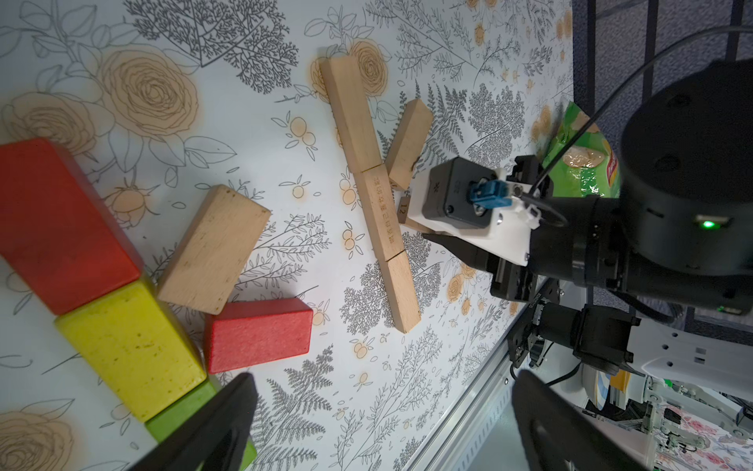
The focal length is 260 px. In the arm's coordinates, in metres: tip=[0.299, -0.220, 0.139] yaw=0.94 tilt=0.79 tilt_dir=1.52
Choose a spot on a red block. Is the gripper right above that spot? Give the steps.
Red block: at (257, 332)
Where the gripper would land: (286, 312)
Error right in the picture ≈ -0.017 m
Error up in the picture ≈ -0.007 m
Picture right, in the arm's axes = (cos(yaw), sin(yaw)) = (cos(0.94), sin(0.94)) = (0.590, 0.808)
Picture up, in the arm's axes = (-sin(yaw), cos(yaw)) = (-0.808, 0.590)
Move = error right × picture right + error up × picture up = -0.017 × (0.590, 0.808) + (-0.007) × (-0.808, 0.590) = (-0.004, -0.018) m
Target = tip + move = (0.299, -0.220) + (-0.004, -0.018) = (0.295, -0.238) m
Distance to move = √((-0.004)² + (-0.018)²) = 0.018 m
Lined up (within 0.02 m)? 0.018 < 0.02, so yes
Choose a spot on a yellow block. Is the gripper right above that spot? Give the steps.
Yellow block: at (124, 331)
Where the gripper would land: (286, 312)
Error right in the picture ≈ -0.073 m
Error up in the picture ≈ 0.010 m, after correcting for the viewing angle (in raw pixels, the point is below the landing spot)
Picture right, in the arm's axes = (cos(yaw), sin(yaw)) = (cos(0.94), sin(0.94)) = (0.590, 0.808)
Picture up, in the arm's axes = (-sin(yaw), cos(yaw)) = (-0.808, 0.590)
Move = error right × picture right + error up × picture up = -0.073 × (0.590, 0.808) + 0.010 × (-0.808, 0.590) = (-0.051, -0.053) m
Target = tip + move = (0.299, -0.220) + (-0.051, -0.053) = (0.248, -0.273) m
Distance to move = √((-0.051)² + (-0.053)²) = 0.074 m
Lined up (within 0.02 m)? 0.074 ≥ 0.02, so no
